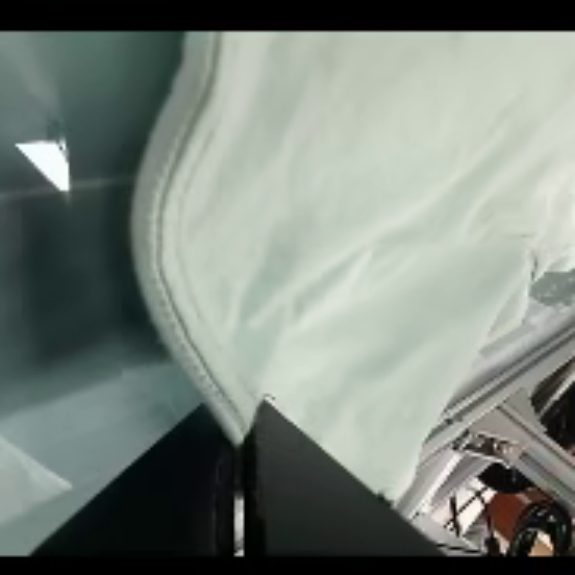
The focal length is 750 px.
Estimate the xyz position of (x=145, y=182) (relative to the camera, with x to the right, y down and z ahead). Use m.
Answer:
(-0.024, -0.018, 0.125)

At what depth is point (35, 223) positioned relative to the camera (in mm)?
114

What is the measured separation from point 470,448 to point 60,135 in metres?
0.37

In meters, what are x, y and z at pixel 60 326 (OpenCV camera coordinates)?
(-0.041, 0.007, 0.133)

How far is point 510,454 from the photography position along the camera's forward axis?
43.6 centimetres

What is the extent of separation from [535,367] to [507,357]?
0.145 feet

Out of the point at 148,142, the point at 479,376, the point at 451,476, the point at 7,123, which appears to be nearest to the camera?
the point at 7,123

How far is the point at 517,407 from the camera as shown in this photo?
1.488 ft

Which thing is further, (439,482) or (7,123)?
(439,482)

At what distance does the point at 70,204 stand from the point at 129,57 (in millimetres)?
25

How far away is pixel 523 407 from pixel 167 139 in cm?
38.3

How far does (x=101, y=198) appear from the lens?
0.12 m

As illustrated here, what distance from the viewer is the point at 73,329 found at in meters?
0.14

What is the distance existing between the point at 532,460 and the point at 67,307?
14.56 inches

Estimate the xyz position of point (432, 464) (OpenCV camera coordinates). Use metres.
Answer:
(0.085, 0.104, 0.444)

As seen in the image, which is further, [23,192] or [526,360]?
[526,360]

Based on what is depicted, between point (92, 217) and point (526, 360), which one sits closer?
point (92, 217)

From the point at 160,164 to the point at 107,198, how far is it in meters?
0.01

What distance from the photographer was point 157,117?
119 millimetres

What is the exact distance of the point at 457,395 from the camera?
42.5 centimetres

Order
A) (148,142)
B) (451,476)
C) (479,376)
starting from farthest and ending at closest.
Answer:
(451,476) > (479,376) > (148,142)

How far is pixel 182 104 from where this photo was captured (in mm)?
120

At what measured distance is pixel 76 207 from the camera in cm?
11.9
